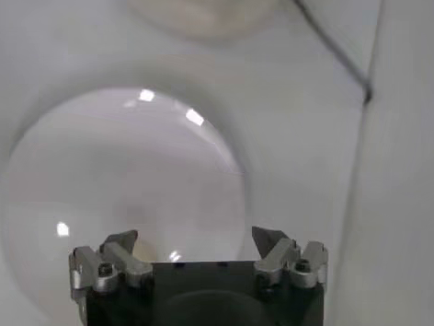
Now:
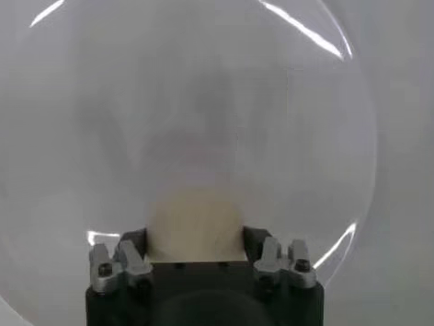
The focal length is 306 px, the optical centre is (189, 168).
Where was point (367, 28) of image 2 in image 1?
[267, 171]
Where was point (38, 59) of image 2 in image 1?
[69, 137]
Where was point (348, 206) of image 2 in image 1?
hidden
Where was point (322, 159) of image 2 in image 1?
[218, 241]
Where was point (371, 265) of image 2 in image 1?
hidden
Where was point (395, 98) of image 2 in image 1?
[273, 216]
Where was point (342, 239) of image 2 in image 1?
hidden
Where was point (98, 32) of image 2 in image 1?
[110, 131]
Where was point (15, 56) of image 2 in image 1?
[57, 133]
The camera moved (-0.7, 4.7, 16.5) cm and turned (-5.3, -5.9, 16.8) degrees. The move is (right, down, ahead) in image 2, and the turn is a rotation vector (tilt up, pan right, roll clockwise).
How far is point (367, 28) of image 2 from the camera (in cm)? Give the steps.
In image 1: (267, 171)
Lens distortion: small
With the camera's turn undone = (267, 171) rotated by (5.3, 5.9, -16.8) degrees = (295, 114)
Parallax in y = 114 - 28 = 86 px
Pixels from centre = 114 - 168 = -54 px
Depth = (focal length * move down - pixels from centre * move ahead) / parallax = (306 * 4.7 - (-54) * 16.5) / 86 = (1438.2 - (-891)) / 86 = 2329.2 / 86 = 27.1 cm
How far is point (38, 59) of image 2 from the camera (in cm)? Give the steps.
In image 1: (69, 137)
Lens distortion: small
With the camera's turn undone = (69, 137) rotated by (5.3, 5.9, -16.8) degrees = (95, 141)
Parallax in y = 141 - 59 = 82 px
Pixels from centre = 141 - 168 = -27 px
Depth = (focal length * move down - pixels from centre * move ahead) / parallax = (306 * 4.7 - (-27) * 16.5) / 82 = (1438.2 - (-445.5)) / 82 = 1883.7 / 82 = 23.0 cm
